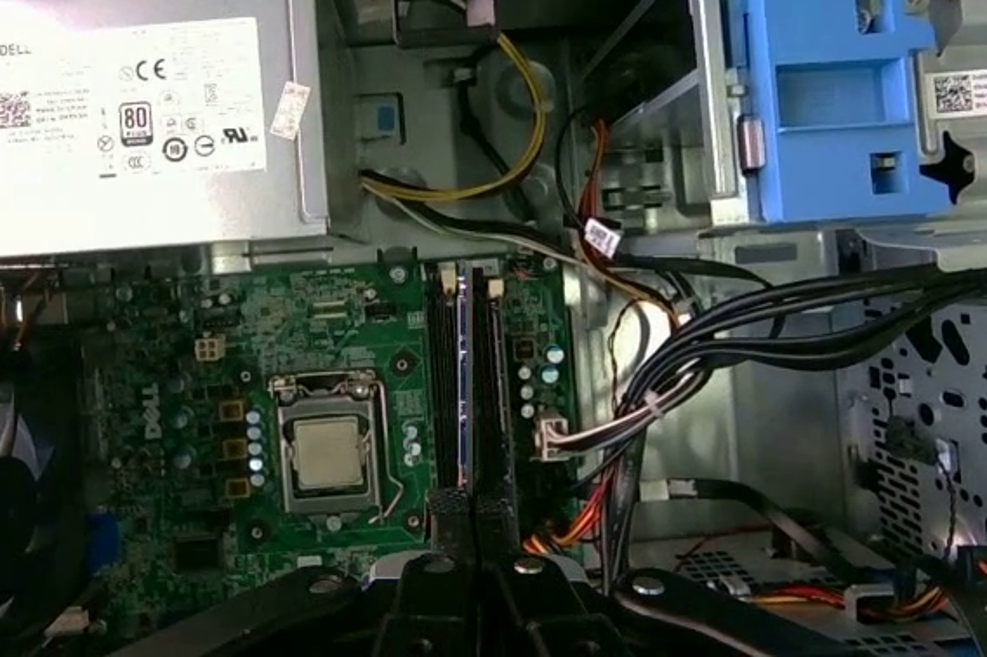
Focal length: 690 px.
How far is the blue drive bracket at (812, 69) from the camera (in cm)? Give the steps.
Real span ≈ 4.1 cm
Opposite edges: (749, 75), (910, 61)
Apparent span = √((910 − 749)² + (75 − 61)²) = 162 px
Distance from the camera = focal length × real span ÷ apparent span = 690 × 4.1 ÷ 162 = 17.5 cm
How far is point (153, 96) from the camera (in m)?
0.189
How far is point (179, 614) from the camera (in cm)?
32.5
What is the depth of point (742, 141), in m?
0.187
